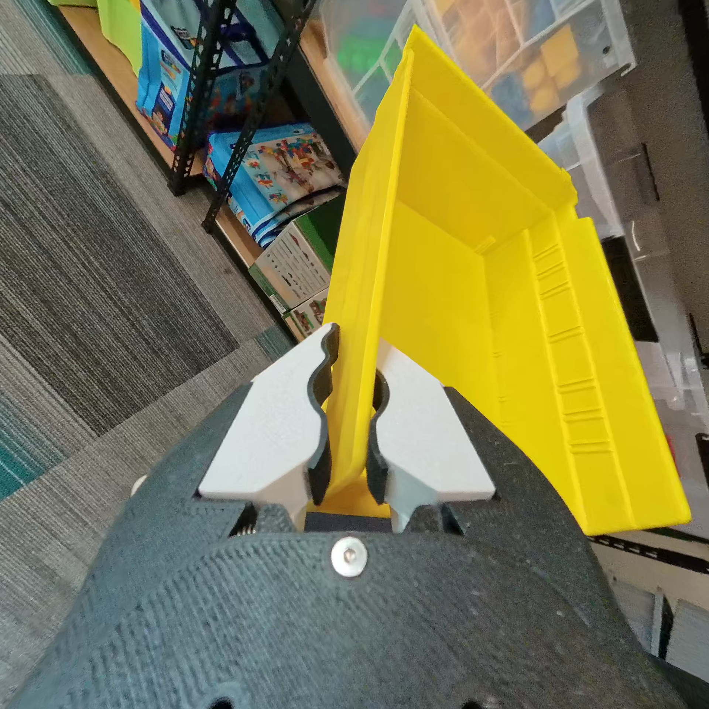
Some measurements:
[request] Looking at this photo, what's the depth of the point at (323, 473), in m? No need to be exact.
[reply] about 0.07 m
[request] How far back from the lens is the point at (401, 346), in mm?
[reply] about 226 mm
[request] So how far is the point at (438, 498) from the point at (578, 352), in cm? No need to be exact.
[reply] about 23 cm
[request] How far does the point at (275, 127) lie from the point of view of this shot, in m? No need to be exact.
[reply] about 0.99 m
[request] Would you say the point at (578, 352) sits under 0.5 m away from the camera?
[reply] yes
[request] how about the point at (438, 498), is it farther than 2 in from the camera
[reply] yes
